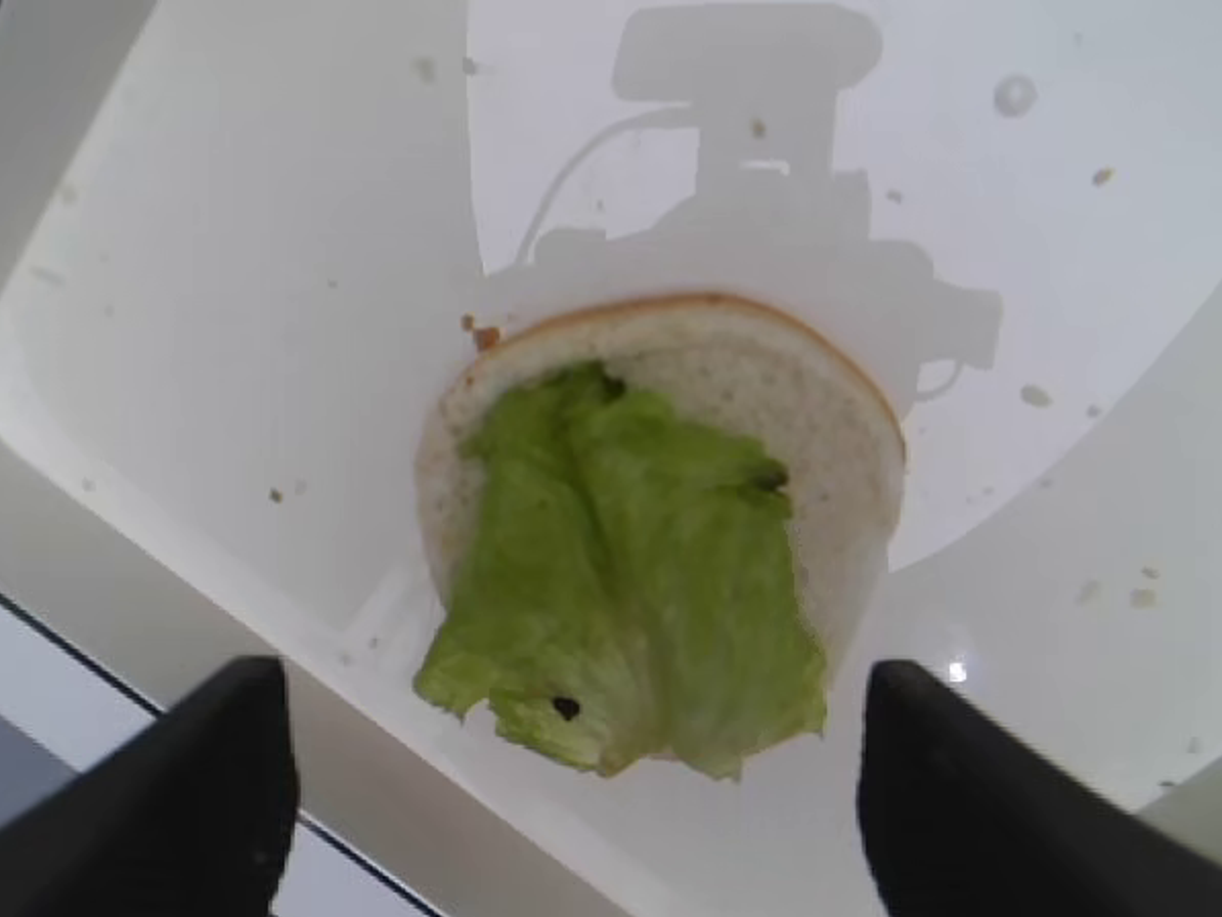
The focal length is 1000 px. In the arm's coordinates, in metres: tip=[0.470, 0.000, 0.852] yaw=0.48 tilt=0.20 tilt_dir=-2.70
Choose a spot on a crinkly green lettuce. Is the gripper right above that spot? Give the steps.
Crinkly green lettuce: at (627, 572)
Going straight down, the gripper lands at: (634, 560)
Error right in the image: about -0.002 m
Error up in the image: about -0.004 m
Image right, in the arm's axes = (cos(yaw), sin(yaw)) = (cos(0.48), sin(0.48)) = (0.887, 0.462)
Image up, in the arm's axes = (-sin(yaw), cos(yaw)) = (-0.462, 0.887)
Move = error right * image right + error up * image up = -0.002 * (0.887, 0.462) + (-0.004) * (-0.462, 0.887) = (0.000, -0.004) m
New position = tip + move = (0.470, 0.000) + (0.000, -0.004) = (0.470, -0.004) m
Distance to move = sqrt(0.000^2 + (-0.004)^2) = 0.004 m
Lined up (within 0.02 m)? 0.004 < 0.02, so yes
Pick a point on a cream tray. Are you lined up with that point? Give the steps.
Cream tray: at (228, 306)
Going straight down, the gripper lands at: (634, 560)
Error right in the image: about -0.083 m
Error up in the image: about 0.032 m
Image right, in the arm's axes = (cos(yaw), sin(yaw)) = (cos(0.48), sin(0.48)) = (0.887, 0.462)
Image up, in the arm's axes = (-sin(yaw), cos(yaw)) = (-0.462, 0.887)
Move = error right * image right + error up * image up = -0.083 * (0.887, 0.462) + 0.032 * (-0.462, 0.887) = (-0.088, -0.010) m
New position = tip + move = (0.470, 0.000) + (-0.088, -0.010) = (0.382, -0.010) m
Distance to move = sqrt((-0.088)^2 + (-0.010)^2) = 0.089 m
Lined up (within 0.02 m)? 0.089 >= 0.02, so no
